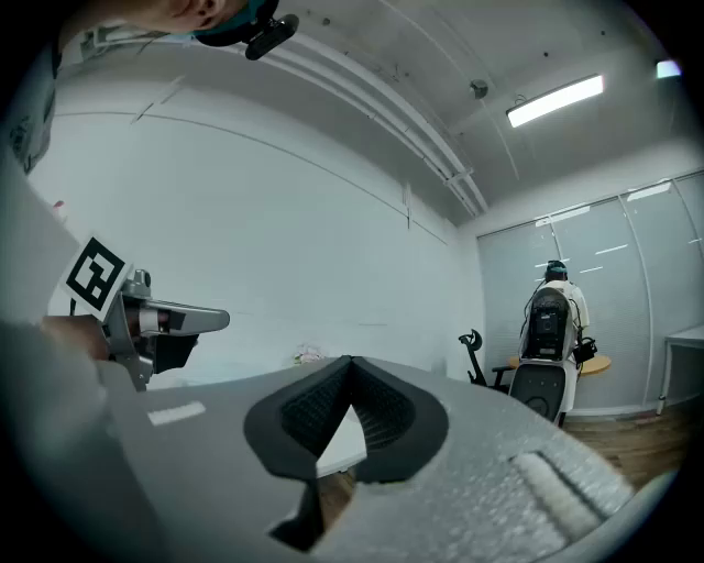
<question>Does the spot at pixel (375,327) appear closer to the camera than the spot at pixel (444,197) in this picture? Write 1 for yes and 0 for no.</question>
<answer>1</answer>
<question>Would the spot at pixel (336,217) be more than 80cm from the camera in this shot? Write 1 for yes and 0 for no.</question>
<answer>1</answer>
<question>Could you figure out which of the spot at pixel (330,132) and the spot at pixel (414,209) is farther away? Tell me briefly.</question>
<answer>Looks like the spot at pixel (414,209).</answer>
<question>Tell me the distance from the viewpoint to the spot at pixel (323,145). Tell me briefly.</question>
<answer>About 114cm from the camera.</answer>
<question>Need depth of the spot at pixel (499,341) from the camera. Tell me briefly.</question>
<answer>Somewhere near 155cm.</answer>
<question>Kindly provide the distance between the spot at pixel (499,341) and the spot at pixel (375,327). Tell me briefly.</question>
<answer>Just about 172cm.</answer>
